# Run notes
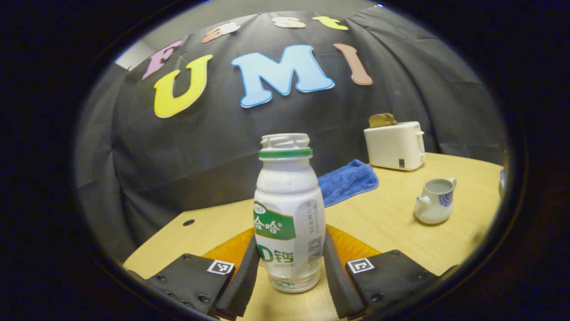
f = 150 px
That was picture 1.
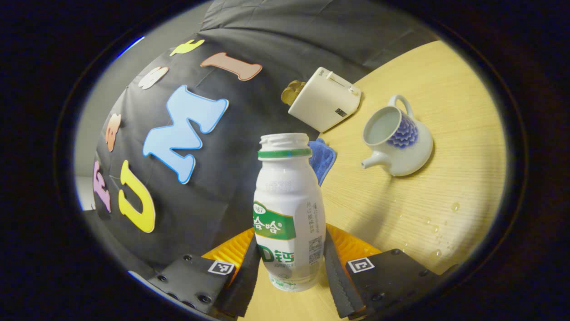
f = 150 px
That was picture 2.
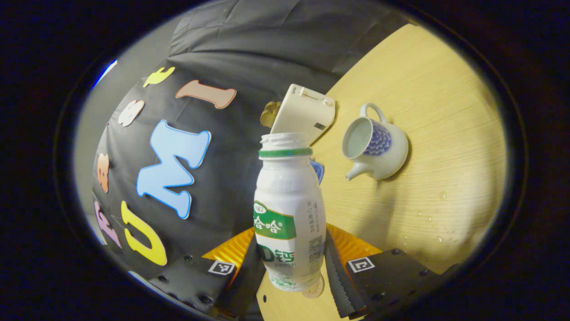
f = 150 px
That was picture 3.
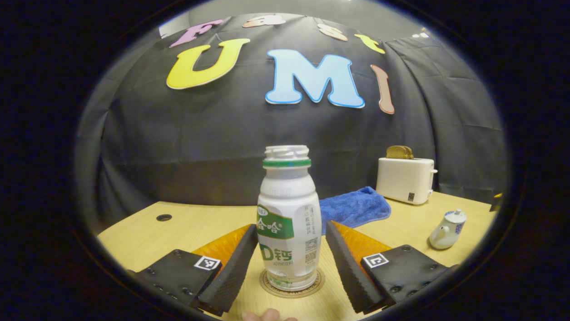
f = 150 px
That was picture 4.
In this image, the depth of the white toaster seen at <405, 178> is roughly 334 millimeters.
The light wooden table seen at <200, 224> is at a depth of 283 millimeters.
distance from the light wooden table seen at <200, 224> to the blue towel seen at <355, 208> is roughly 407 millimeters
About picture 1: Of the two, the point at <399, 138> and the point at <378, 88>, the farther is the point at <378, 88>.
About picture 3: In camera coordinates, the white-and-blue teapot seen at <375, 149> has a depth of 154 millimeters.
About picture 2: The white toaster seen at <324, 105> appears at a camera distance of 429 millimeters.
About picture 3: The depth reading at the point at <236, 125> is 575 millimeters.
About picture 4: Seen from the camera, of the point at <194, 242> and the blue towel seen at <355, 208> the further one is the blue towel seen at <355, 208>.
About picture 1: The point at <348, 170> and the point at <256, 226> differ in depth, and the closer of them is the point at <256, 226>.
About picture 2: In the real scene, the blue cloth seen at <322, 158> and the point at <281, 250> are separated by 352 millimeters, point to point.
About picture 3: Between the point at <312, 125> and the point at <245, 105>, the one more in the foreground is the point at <312, 125>.
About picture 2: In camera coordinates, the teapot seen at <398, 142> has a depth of 123 millimeters.
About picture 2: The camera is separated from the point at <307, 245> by 88 millimeters.
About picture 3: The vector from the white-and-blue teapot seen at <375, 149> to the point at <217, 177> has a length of 512 millimeters.
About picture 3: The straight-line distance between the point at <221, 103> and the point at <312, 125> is 455 millimeters.
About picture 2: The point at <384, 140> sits 132 millimeters from the camera.
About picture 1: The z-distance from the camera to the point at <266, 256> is 95 millimeters.
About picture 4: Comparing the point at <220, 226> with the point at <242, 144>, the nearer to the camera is the point at <220, 226>.
